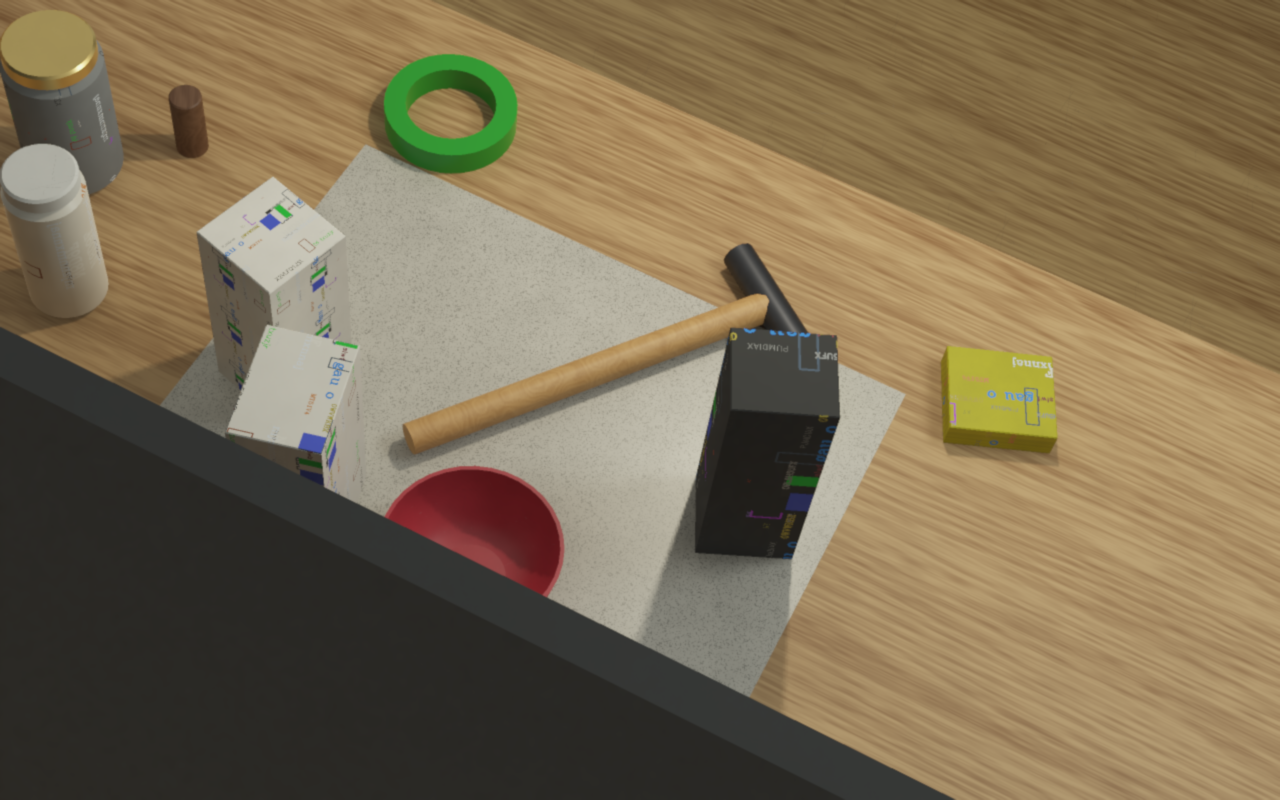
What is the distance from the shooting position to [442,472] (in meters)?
1.401

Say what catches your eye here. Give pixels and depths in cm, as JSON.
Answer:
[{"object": "jar", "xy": [53, 230], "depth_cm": 140.5}, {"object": "box", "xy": [766, 442], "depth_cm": 130.7}]

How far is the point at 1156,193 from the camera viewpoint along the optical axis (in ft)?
8.248

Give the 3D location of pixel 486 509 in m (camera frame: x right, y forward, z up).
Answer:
(-0.113, 1.425, -0.081)

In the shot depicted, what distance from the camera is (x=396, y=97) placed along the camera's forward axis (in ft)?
5.323

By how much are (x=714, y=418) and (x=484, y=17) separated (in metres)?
1.333

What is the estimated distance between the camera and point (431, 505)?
1.413 m

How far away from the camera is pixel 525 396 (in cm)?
147.4

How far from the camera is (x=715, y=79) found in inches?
100.35

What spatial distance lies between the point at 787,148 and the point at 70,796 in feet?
4.882

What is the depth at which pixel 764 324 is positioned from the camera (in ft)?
5.074

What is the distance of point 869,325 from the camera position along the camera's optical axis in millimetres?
1571

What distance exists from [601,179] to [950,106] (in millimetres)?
1056

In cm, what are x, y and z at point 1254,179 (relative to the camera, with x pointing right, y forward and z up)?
(80.9, 254.3, 29.0)

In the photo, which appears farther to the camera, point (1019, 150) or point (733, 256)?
point (1019, 150)

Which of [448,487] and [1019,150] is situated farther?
[1019,150]

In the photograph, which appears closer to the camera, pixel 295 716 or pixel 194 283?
pixel 295 716

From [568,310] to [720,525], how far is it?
9.74 inches
